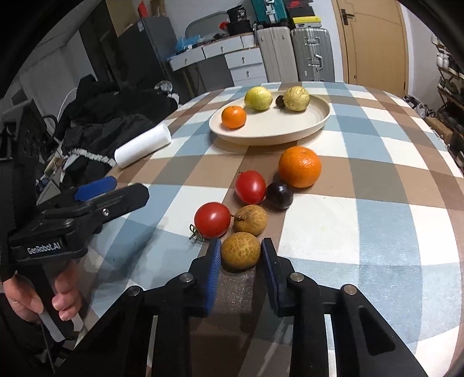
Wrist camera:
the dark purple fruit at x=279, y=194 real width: 2.5 centimetres
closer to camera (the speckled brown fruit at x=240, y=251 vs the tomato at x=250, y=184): the speckled brown fruit
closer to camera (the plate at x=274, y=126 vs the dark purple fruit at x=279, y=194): the dark purple fruit
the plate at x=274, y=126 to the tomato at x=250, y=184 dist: 15.0 centimetres
